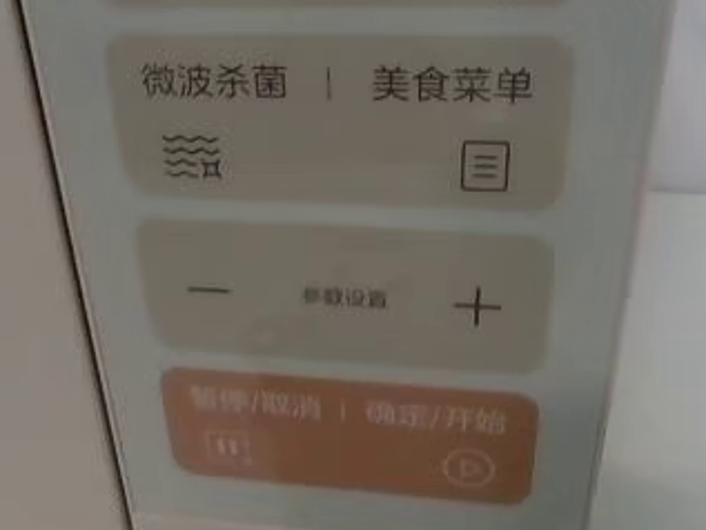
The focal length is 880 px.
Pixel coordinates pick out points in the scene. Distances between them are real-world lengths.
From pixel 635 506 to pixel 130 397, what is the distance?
0.526 feet

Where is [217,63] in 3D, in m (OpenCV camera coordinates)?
(-0.017, -0.025, 0.110)

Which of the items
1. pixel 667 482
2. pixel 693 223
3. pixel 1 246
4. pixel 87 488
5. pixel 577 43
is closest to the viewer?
pixel 577 43

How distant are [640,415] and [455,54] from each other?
201 mm

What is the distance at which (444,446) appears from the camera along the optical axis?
13.7 cm

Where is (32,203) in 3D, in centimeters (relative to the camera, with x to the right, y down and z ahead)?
(-4.7, -0.9, 12.5)

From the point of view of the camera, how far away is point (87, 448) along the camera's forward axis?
14.9 centimetres

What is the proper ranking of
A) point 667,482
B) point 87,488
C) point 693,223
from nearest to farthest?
point 87,488, point 667,482, point 693,223

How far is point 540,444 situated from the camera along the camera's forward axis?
13.4 centimetres

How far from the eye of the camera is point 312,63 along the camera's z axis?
0.108 m

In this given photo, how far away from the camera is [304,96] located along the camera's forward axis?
111 millimetres

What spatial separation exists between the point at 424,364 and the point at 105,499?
2.63 inches

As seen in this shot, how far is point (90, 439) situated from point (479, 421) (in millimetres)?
66

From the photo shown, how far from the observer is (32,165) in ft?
0.401

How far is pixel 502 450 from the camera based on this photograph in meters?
0.136

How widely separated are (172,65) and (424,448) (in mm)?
69

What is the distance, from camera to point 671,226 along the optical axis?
0.382 metres

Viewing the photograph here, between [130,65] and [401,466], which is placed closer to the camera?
[130,65]

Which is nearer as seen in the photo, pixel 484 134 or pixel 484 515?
pixel 484 134

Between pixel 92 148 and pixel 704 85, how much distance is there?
341 millimetres

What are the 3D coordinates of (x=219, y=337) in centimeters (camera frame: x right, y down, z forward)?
(-2.0, 1.1, 13.2)

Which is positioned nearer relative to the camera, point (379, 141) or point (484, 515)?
point (379, 141)

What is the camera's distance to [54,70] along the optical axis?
4.49 inches
